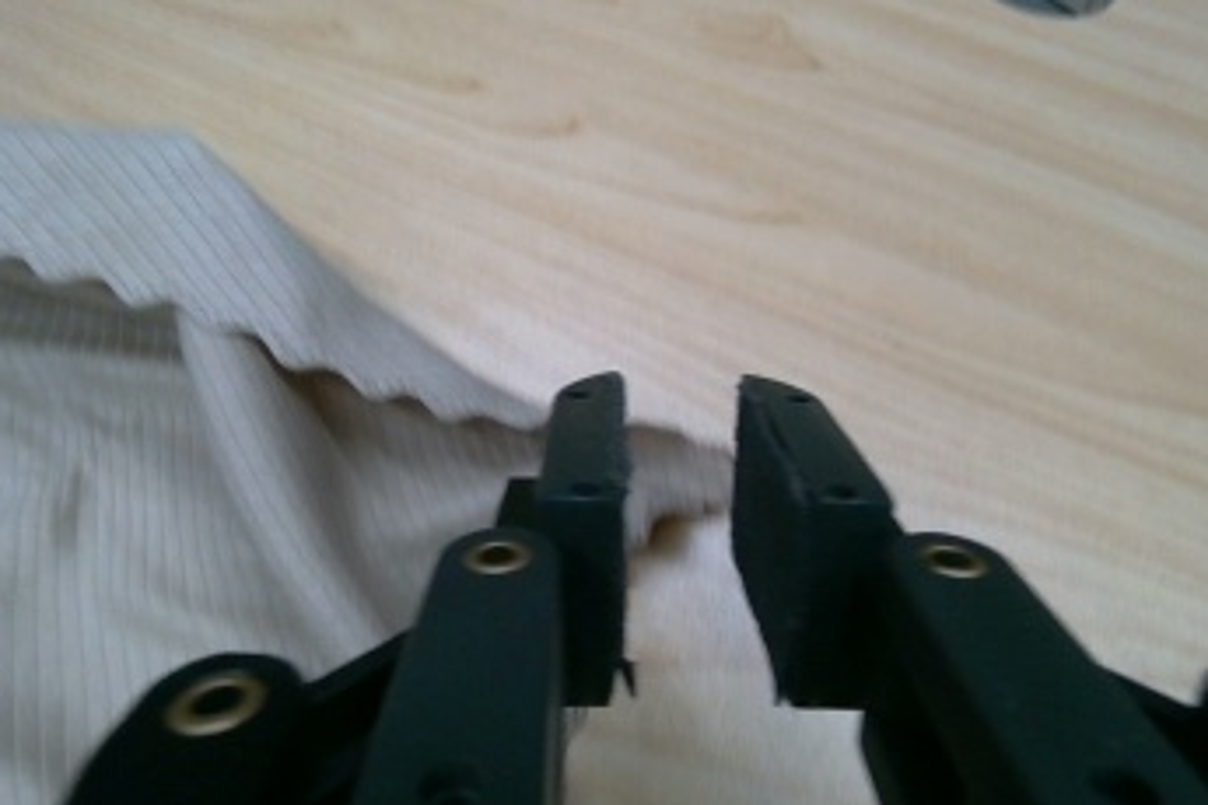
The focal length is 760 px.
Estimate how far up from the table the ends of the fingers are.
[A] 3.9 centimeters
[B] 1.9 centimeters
[A] 3.9 centimeters
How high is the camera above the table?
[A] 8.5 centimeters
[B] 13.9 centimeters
[B] 13.9 centimeters
